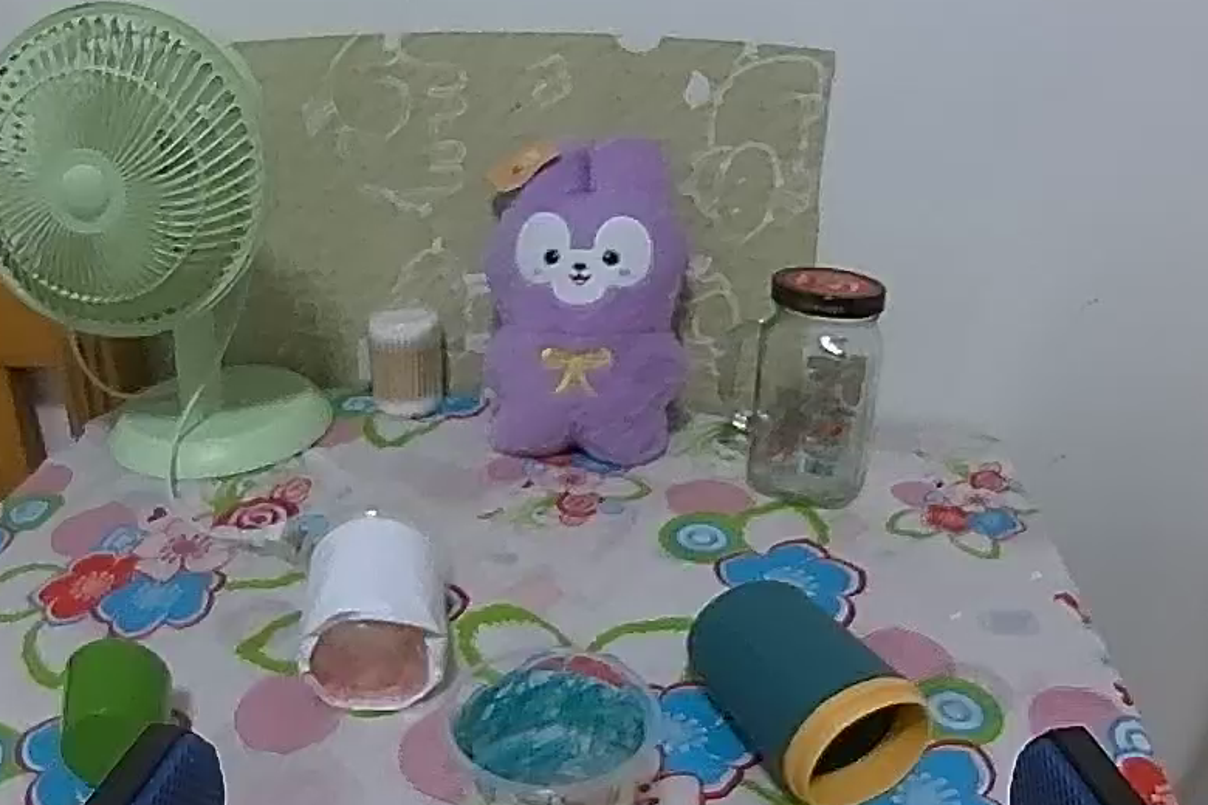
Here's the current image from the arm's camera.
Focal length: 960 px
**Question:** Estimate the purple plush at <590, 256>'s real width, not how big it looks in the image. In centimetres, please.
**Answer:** My estimate is 12.3 centimetres.

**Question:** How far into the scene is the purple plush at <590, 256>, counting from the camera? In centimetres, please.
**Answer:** The depth is 62.3 centimetres.

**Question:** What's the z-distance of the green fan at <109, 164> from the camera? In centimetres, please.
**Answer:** Depth: 48.0 centimetres.

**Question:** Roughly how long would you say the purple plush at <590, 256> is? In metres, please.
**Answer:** close to 0.214 metres

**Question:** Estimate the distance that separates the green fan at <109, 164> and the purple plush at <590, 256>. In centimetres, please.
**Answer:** 31.5 centimetres

